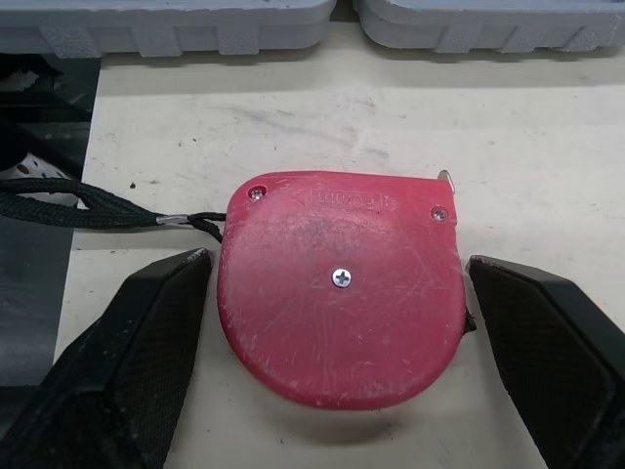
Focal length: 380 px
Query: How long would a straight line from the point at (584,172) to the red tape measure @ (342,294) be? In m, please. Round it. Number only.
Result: 0.10
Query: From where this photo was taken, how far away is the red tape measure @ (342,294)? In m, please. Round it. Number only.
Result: 0.08
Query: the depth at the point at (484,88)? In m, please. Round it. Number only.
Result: 0.13
